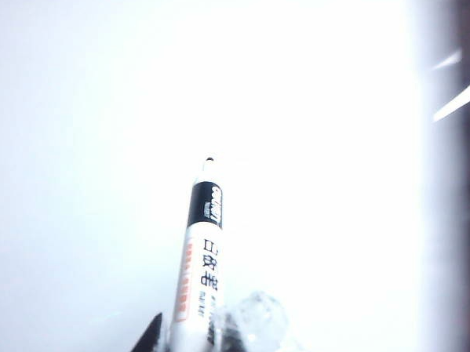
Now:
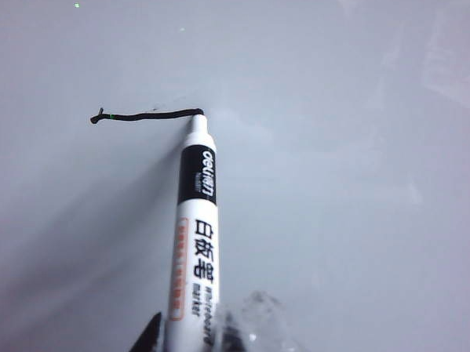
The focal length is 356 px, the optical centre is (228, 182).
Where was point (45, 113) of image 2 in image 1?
out of view
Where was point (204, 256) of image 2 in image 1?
moved
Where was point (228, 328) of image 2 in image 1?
moved
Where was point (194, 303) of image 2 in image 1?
moved
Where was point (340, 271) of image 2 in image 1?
out of view
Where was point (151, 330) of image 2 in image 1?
on the gripper
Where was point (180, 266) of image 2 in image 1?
moved
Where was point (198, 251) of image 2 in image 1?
moved
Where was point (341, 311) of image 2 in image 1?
out of view
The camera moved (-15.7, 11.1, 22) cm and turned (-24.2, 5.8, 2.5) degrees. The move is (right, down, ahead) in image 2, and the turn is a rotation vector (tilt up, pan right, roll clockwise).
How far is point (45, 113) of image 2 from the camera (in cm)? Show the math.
In image 1: out of view, so can't triangulate
Depth by eye ≈ 17.1 cm
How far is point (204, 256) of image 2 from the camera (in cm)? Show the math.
In image 1: it moved, so can't triangulate
Depth by eye ≈ 11.1 cm
